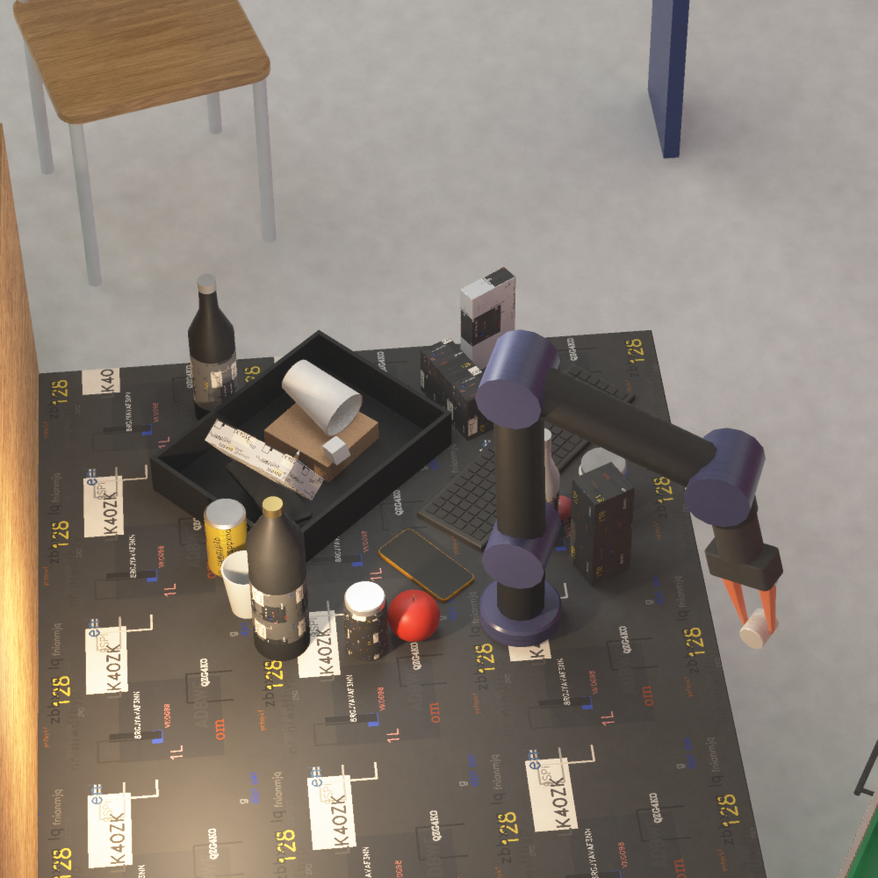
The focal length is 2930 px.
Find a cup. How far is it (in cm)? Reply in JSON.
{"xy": [322, 397], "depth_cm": 477.3}
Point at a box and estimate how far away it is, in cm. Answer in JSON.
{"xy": [601, 523], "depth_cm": 454.7}
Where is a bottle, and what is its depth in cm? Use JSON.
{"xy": [278, 584], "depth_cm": 441.2}
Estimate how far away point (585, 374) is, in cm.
495.5
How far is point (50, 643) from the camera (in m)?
4.570
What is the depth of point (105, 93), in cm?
577.5
